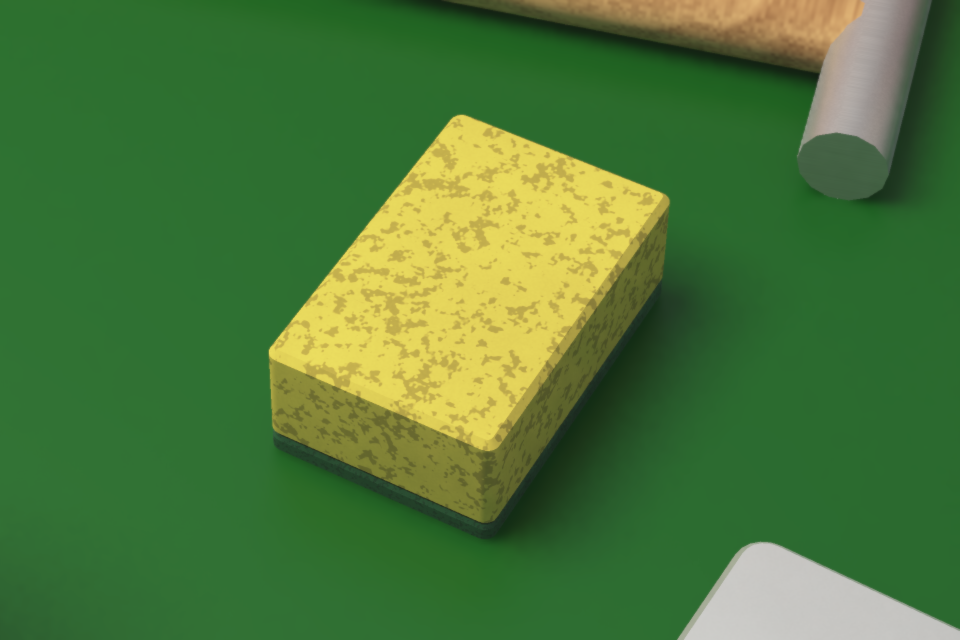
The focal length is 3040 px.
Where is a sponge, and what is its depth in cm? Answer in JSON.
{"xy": [468, 324], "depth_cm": 80.2}
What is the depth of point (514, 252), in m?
0.82
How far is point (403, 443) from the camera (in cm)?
79.1
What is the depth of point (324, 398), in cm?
79.5
